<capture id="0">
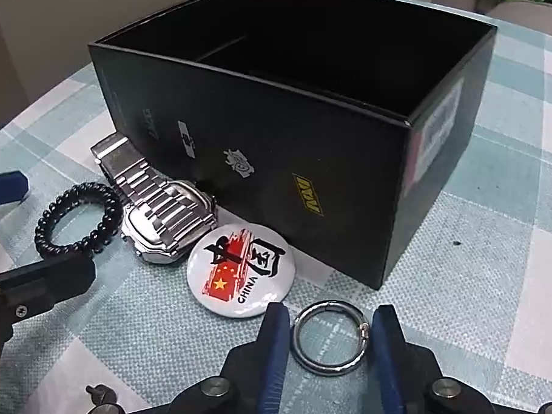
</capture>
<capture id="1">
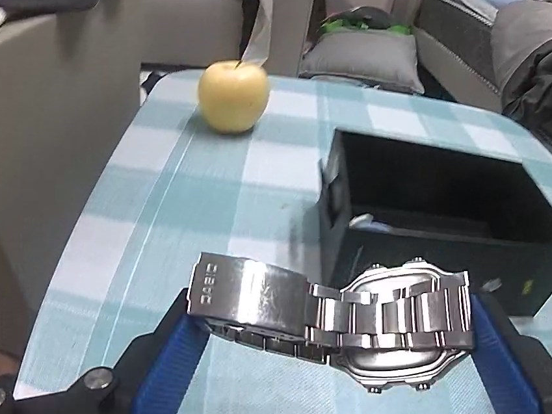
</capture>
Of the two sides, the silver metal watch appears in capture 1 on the right.
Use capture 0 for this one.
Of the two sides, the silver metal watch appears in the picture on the left.
